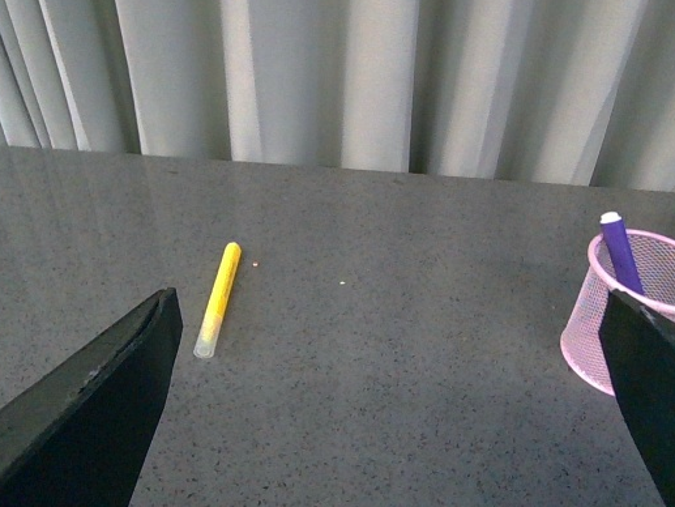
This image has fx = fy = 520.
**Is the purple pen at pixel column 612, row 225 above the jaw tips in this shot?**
Yes.

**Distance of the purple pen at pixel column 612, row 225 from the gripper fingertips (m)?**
That's about 0.33 m.

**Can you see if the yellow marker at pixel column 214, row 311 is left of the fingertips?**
yes

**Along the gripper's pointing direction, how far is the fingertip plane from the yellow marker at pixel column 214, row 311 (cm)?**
The yellow marker at pixel column 214, row 311 is 25 cm ahead.

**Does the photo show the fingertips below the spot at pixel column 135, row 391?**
No.

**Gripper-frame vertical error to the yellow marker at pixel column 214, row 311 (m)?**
The gripper should go 0.22 m down.

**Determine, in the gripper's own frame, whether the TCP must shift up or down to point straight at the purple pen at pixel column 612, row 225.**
Go down.

